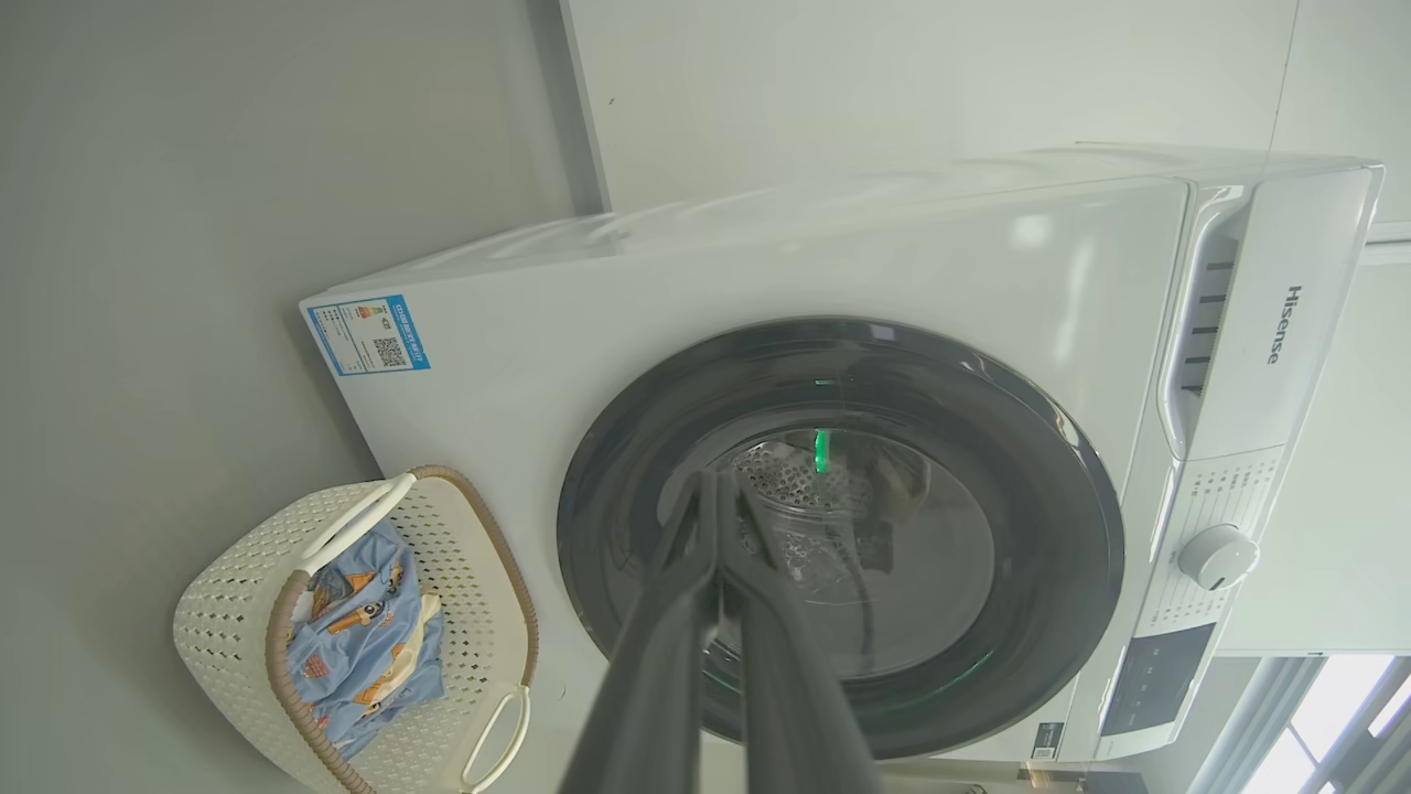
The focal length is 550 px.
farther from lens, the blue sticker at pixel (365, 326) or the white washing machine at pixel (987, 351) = blue sticker
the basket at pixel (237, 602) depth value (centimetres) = 35.4
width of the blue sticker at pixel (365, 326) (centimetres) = 6.4
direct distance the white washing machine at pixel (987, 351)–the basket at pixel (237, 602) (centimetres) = 53.2
